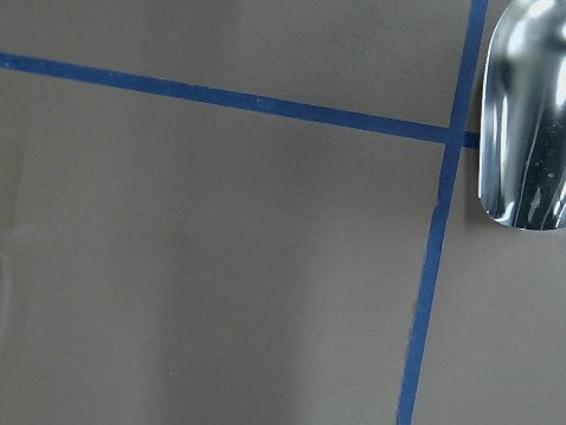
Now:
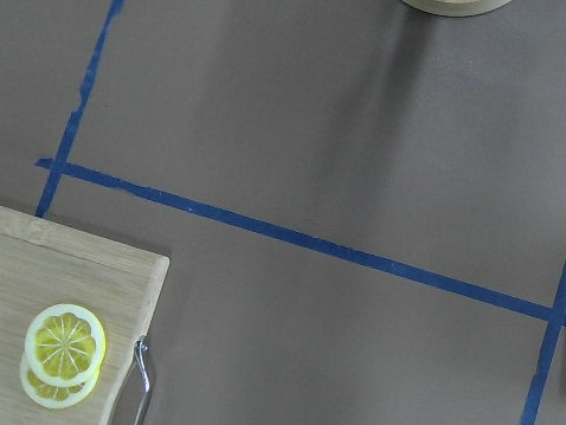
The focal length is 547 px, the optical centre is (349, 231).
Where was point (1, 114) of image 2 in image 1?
out of view
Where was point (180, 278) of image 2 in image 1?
[8, 149]
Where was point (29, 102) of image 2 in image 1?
out of view
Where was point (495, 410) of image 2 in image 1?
[394, 252]
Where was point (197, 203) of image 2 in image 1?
[13, 55]
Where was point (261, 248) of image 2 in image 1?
[98, 100]
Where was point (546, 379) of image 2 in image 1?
[449, 210]
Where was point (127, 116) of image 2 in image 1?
out of view
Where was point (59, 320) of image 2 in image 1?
out of view
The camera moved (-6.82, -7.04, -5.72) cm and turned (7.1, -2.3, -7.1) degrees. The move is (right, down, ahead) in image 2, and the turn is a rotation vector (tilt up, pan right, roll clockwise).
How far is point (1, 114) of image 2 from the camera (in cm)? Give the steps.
Match in image 1: out of view, so can't triangulate
Depth by eye ≈ 43.9 cm
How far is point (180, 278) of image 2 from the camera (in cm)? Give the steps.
Match in image 1: (8, 149)
Lens distortion: small
Corrected for the turn = (8, 149) rotated by (-7.1, 2.3, 7.1) degrees = (51, 180)
Parallax in x = 51 - 180 = -129 px
Pixels from centre = 51 - 349 = -298 px
Depth = (focal length × move right - pixels from centre × move ahead) / parallax = (547 × (-6.82) - (-298) × (-5.72)) / (-129) = (-3730.54 - 1704.56) / (-129) = -5435.1 / (-129) = 42.1 cm
